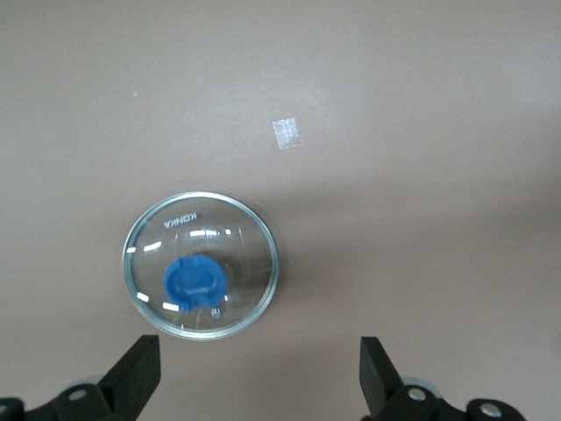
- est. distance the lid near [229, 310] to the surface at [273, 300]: 51 mm
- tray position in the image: not in frame
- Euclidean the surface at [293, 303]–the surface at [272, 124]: 196 mm
